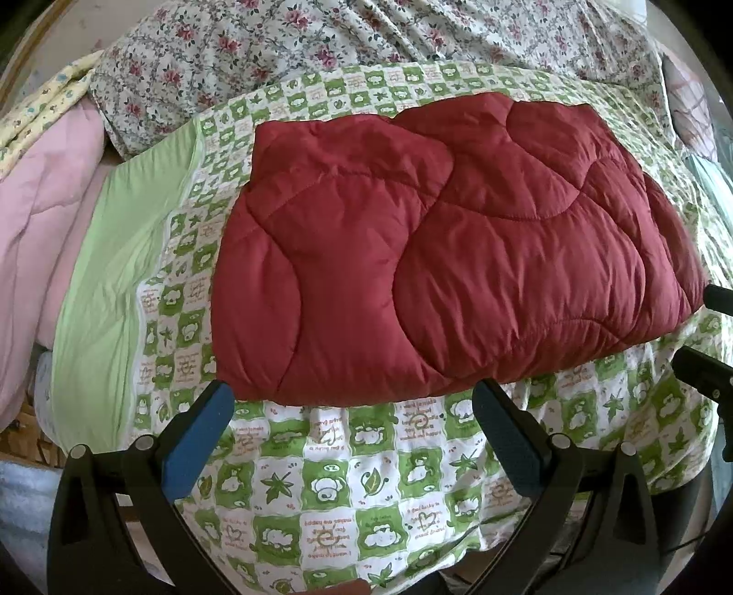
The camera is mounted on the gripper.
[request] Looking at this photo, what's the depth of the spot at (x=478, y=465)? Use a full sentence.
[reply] Measured from the camera, the spot at (x=478, y=465) is 8 inches away.
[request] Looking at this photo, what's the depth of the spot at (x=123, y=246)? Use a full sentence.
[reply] Measured from the camera, the spot at (x=123, y=246) is 16 inches away.
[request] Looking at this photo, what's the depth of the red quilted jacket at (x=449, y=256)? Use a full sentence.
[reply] Measured from the camera, the red quilted jacket at (x=449, y=256) is 7 inches away.
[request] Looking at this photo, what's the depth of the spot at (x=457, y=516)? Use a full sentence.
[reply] Measured from the camera, the spot at (x=457, y=516) is 7 inches away.
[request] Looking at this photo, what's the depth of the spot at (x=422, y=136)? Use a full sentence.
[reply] Measured from the camera, the spot at (x=422, y=136) is 9 inches away.
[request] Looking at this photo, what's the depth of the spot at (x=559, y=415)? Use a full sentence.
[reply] Measured from the camera, the spot at (x=559, y=415) is 7 inches away.
